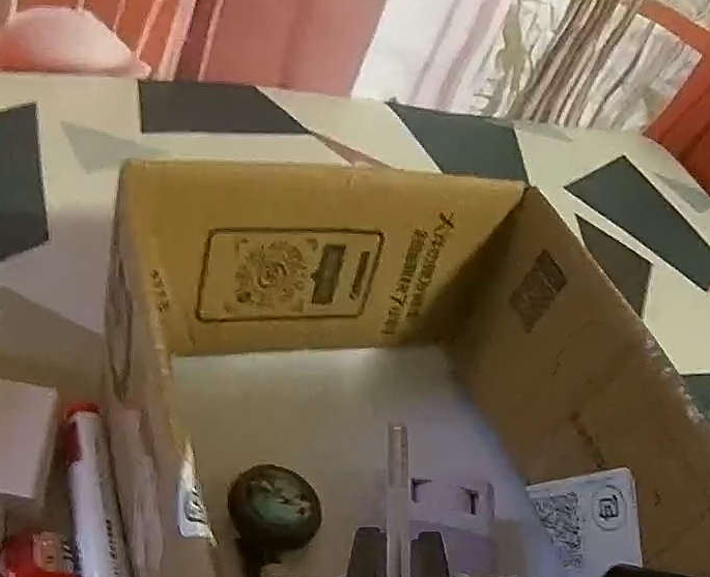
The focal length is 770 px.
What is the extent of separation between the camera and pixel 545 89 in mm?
576

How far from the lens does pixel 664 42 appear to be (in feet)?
1.83

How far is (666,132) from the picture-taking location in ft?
2.06

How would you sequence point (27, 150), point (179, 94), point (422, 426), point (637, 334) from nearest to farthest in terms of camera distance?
point (637, 334) → point (422, 426) → point (27, 150) → point (179, 94)

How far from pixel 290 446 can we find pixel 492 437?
74mm

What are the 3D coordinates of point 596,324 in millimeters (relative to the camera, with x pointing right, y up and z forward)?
(76, -11, 239)

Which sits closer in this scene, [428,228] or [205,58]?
[428,228]

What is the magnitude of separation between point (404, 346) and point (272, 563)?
10.3 centimetres

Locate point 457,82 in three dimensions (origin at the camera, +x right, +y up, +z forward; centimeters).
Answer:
(7.3, 15.1, 55.0)

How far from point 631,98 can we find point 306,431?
452 mm

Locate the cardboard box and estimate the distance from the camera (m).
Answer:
(304,276), 0.266 m

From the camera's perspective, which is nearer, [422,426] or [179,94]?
[422,426]

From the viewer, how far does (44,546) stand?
0.682 ft

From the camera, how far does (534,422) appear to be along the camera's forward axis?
260 millimetres

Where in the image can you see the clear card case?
(395,566)

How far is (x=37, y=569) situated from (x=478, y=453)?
157 mm

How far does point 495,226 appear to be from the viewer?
27.6cm

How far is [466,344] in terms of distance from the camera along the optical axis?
11.72 inches

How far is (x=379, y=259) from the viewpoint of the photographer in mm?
269
